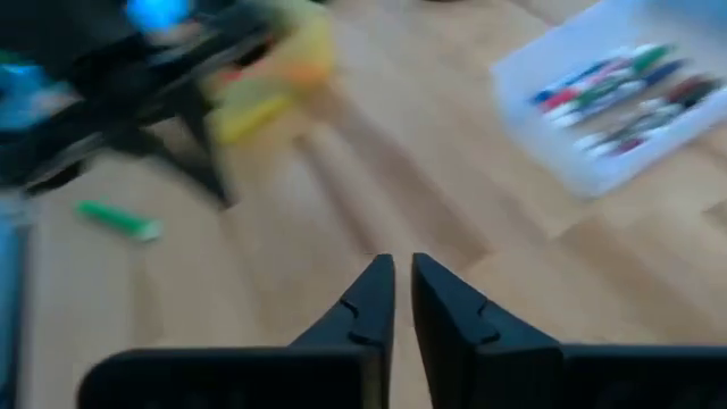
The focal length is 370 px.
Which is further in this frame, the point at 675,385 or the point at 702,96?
the point at 702,96

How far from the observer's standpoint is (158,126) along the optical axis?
220mm

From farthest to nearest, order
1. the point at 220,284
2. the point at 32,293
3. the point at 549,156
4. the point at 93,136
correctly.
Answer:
the point at 32,293
the point at 220,284
the point at 549,156
the point at 93,136

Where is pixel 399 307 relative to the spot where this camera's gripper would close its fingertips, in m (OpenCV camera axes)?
(0.011, 0.060, 0.172)

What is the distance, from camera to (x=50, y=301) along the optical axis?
368mm

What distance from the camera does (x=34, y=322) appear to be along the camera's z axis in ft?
1.178

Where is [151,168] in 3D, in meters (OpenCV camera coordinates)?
(-0.265, -0.043, 0.438)

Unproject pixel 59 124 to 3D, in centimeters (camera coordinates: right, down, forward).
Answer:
(-17.8, -4.6, 20.7)

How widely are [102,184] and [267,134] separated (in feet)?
0.723

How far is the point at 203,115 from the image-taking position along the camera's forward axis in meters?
0.232

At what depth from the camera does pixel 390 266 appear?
0.095 meters

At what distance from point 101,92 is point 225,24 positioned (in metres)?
0.081

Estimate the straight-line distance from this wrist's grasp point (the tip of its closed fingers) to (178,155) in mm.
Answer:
182

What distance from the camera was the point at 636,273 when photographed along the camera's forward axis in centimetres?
25.3

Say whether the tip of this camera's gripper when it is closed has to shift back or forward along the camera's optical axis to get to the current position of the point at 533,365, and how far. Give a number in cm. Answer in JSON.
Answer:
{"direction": "back", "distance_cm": 6.9}

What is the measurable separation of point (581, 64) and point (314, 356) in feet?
1.304

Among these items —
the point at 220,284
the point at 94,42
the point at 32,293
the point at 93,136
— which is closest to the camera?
the point at 94,42

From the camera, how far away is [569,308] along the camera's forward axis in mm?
252

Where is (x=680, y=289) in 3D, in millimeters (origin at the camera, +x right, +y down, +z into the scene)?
(206, 57, 241)

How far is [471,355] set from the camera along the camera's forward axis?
5.8 centimetres

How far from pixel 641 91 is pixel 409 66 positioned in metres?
0.227

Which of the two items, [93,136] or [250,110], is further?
[250,110]

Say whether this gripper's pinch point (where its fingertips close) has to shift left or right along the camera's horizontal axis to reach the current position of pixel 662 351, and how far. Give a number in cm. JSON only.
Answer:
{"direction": "right", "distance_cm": 1.7}

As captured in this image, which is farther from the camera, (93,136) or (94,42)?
(93,136)

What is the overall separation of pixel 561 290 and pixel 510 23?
12.30 inches

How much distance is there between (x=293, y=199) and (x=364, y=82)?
0.166m

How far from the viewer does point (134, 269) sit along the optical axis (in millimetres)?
363
